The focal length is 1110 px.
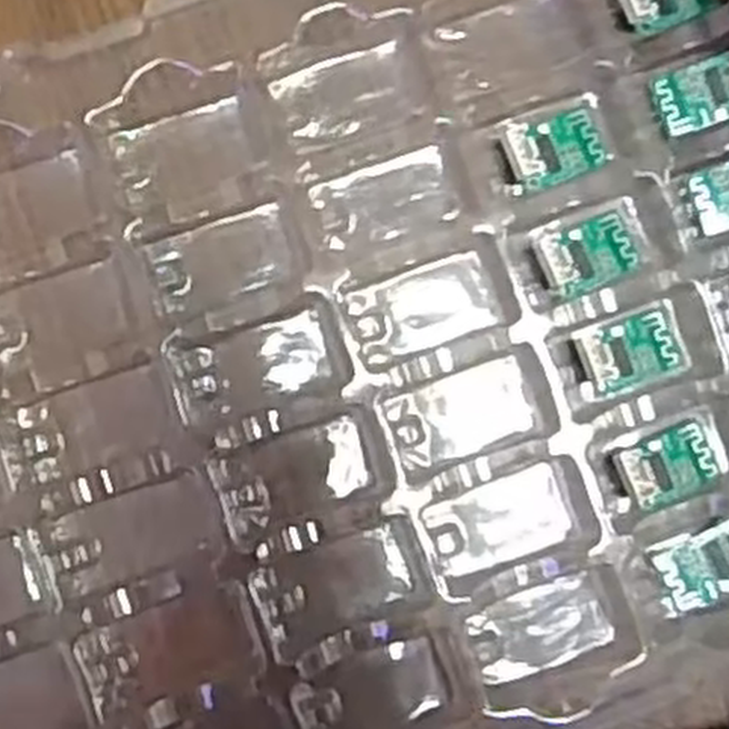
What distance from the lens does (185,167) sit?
0.293 meters

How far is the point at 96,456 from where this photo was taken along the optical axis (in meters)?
0.286

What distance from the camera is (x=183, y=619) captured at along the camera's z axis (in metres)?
0.287

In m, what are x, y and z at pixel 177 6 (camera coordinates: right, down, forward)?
(-0.049, -0.094, 0.290)

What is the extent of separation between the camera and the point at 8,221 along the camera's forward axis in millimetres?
289

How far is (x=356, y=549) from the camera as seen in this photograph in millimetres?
291

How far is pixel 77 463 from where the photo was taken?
285 millimetres

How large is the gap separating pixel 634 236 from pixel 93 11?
0.156m

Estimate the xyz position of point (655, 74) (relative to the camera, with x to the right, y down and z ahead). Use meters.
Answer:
(0.079, -0.078, 0.302)

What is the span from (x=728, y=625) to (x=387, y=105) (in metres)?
0.165

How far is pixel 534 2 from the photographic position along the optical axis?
0.301 meters

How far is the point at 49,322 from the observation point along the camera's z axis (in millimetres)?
290

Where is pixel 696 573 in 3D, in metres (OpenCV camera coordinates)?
(0.087, 0.055, 0.294)

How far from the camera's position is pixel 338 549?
0.952 ft
